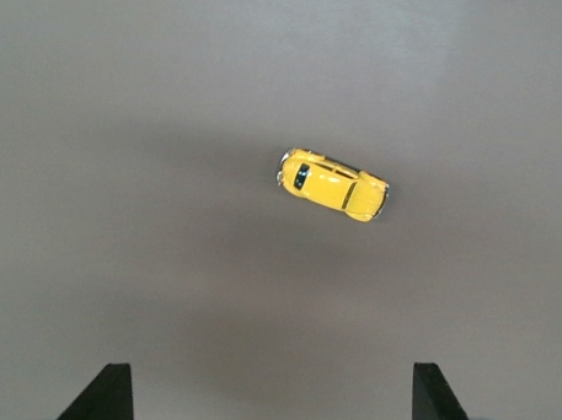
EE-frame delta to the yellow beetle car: Right by 1.9 centimeters, up by 5.2 centimeters, forward by 30.5 centimeters.
